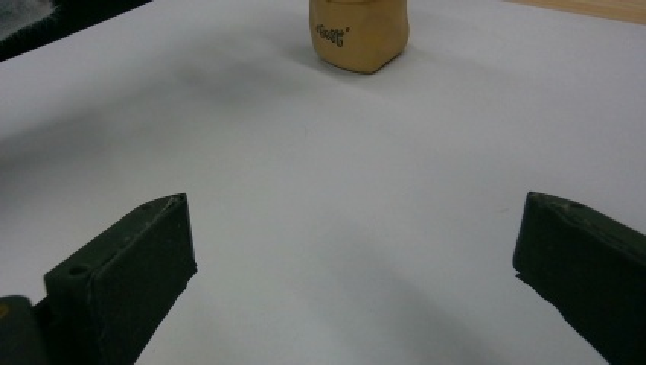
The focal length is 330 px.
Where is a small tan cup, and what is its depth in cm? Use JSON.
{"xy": [360, 29], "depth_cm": 24.8}
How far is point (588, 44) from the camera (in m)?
0.253
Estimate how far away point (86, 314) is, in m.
0.055
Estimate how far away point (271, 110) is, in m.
0.267
